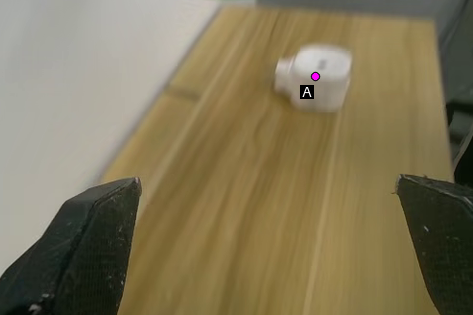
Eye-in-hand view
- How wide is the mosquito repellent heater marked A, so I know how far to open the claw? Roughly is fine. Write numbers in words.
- eight centimetres
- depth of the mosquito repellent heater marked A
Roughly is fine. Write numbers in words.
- thirty-eight centimetres
